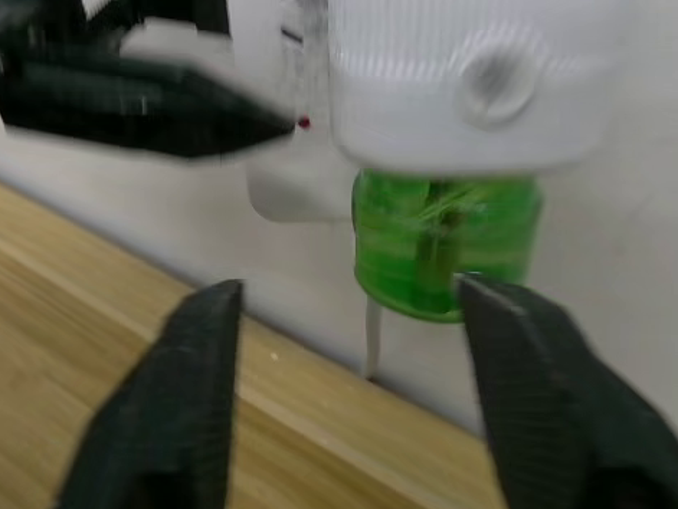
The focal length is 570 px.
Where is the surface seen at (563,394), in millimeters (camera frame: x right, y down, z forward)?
(26, 17, 68)

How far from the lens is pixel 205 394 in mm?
66

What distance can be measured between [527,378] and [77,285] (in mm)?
395

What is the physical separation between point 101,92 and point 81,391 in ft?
0.90

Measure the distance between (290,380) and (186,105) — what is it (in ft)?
0.86

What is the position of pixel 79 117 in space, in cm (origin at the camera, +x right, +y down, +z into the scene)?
(-6.4, -3.4, 13.3)

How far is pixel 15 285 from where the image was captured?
40.1 centimetres

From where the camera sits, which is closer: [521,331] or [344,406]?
[521,331]

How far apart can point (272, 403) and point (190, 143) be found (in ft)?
0.81

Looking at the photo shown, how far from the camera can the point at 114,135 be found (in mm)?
136

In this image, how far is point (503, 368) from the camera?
84 mm

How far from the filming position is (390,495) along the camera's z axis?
317 mm

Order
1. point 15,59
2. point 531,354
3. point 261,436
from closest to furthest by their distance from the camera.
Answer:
point 531,354
point 15,59
point 261,436

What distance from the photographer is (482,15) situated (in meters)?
0.09

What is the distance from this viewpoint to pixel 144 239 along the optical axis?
0.44m

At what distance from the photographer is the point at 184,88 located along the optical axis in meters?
0.13

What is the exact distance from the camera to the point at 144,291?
405mm

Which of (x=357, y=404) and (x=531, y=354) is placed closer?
(x=531, y=354)

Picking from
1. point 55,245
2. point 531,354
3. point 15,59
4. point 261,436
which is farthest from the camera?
point 55,245

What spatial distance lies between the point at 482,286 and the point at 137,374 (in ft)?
0.18

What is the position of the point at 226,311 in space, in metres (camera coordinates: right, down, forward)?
(-0.017, 0.008, 0.084)

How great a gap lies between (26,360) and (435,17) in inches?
14.31

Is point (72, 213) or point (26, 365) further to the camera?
point (72, 213)
